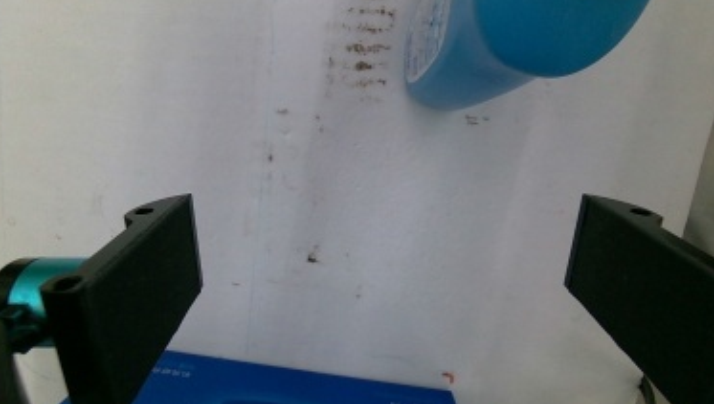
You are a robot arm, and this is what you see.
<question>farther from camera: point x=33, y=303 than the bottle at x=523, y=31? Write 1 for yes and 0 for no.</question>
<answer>0</answer>
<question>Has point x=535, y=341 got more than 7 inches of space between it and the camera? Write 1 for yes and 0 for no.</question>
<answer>1</answer>
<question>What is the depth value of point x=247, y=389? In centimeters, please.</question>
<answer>Depth: 27.2 centimeters.</answer>
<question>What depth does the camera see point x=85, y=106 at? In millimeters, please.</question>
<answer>Approximately 271 millimeters.</answer>
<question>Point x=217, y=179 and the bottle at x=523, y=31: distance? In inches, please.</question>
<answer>They're about 8.7 inches apart.</answer>
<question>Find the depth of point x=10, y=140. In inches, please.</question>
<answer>It's 10.8 inches away.</answer>
